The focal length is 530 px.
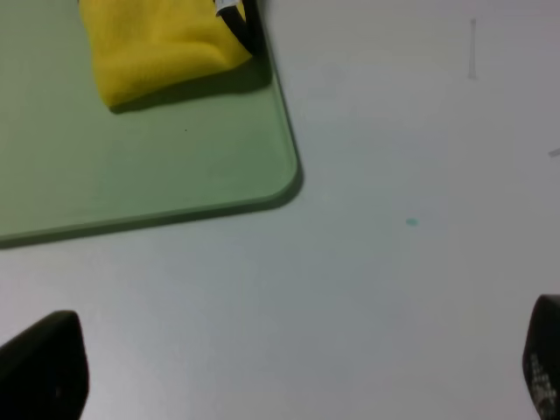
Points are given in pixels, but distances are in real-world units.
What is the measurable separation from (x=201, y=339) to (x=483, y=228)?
0.667ft

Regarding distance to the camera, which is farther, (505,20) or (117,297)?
(505,20)

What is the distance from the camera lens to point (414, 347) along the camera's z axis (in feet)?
1.068

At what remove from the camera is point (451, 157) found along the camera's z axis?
391mm

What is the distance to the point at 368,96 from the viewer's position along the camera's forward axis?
0.424m

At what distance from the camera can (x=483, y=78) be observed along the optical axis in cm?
42.6

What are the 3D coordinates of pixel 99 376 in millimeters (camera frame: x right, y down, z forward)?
(-104, 98, 312)

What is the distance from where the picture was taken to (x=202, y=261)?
13.90 inches

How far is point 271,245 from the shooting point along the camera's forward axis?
36.2 centimetres

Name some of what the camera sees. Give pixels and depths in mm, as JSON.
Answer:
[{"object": "tray", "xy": [132, 167], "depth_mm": 386}]

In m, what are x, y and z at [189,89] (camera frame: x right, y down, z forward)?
(-0.071, -0.093, 0.424)

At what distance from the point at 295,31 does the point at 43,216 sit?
0.831ft

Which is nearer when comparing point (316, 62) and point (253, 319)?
point (253, 319)

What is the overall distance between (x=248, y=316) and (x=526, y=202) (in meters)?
0.206

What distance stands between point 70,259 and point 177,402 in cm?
12.0

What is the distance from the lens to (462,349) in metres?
0.325

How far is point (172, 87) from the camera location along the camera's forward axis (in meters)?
0.424
